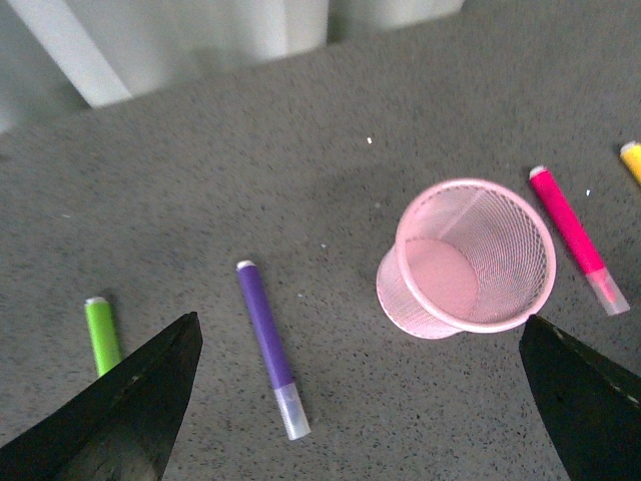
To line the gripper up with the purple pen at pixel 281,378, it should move 0.036 metres left and 0.152 metres down.
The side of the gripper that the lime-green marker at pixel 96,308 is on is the left.
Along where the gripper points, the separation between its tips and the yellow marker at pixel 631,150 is 0.281 metres.
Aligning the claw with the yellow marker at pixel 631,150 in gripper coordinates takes 0.278 metres right and 0.037 metres down.
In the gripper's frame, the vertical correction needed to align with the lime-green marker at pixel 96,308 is 0.118 metres down.
